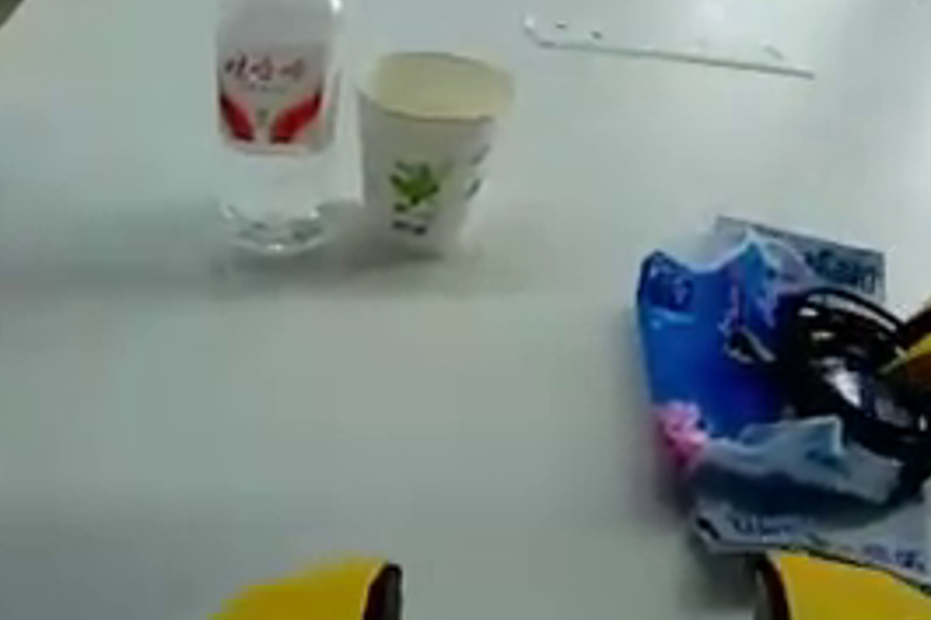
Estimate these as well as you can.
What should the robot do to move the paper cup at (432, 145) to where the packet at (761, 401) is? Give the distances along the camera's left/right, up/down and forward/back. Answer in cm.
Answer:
right: 13.9, down: 10.8, back: 0.9
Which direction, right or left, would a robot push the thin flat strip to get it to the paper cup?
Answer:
left
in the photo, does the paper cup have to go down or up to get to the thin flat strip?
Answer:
up
